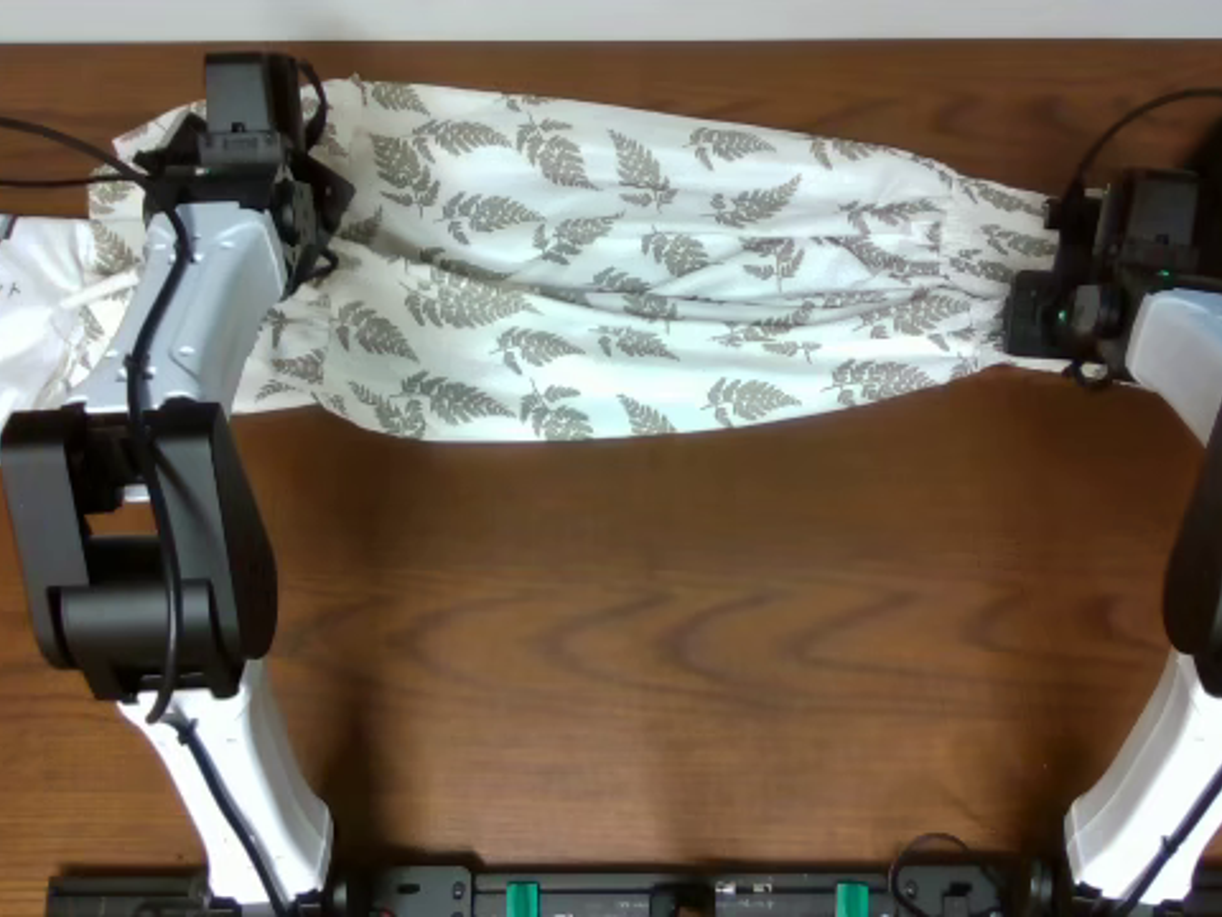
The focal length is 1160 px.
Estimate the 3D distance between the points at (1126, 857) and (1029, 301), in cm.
42.2
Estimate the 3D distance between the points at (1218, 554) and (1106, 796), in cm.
20.6
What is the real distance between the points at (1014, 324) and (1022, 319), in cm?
0.7
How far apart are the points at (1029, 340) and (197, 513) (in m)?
0.648
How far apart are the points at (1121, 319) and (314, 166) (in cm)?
55.6
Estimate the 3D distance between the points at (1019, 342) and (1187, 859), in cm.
40.2
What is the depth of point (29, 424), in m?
0.502
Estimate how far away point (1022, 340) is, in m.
0.895
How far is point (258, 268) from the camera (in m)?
0.631
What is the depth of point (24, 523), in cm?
49.9
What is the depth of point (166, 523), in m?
0.500
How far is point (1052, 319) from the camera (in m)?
0.871
